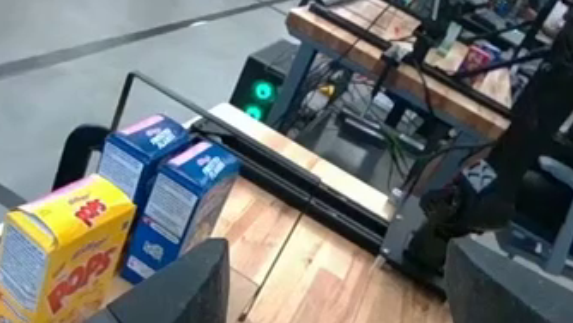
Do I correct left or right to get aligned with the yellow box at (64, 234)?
Going by the photo, left.
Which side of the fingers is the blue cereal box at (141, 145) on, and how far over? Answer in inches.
Approximately 5.2 inches left.
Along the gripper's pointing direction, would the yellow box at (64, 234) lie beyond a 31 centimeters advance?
No.
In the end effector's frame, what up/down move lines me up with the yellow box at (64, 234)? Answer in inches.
Go 3.7 inches down.
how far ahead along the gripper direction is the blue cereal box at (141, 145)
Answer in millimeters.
321 millimeters ahead.
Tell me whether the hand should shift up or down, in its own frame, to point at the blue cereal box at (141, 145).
It's down in the gripper's frame.
